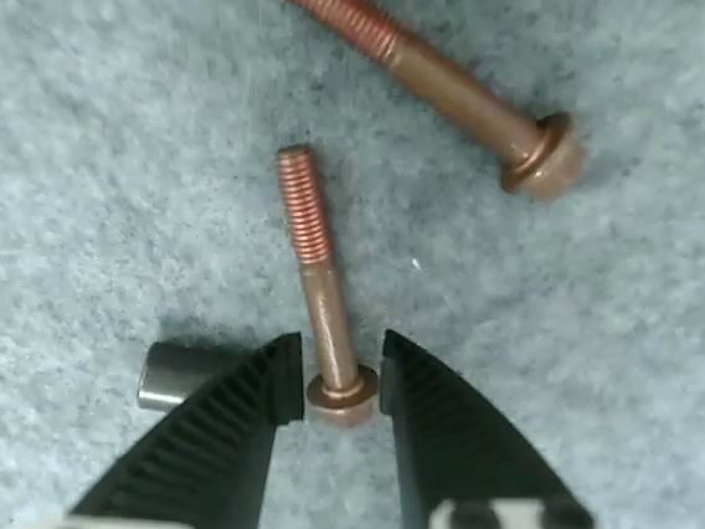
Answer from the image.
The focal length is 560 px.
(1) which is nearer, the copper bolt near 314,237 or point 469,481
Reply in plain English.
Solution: Going with point 469,481.
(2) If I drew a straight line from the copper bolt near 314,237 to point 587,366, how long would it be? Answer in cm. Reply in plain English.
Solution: Close to 9.0 cm.
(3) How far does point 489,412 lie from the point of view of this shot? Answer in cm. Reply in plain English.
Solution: It's 10.1 cm away.
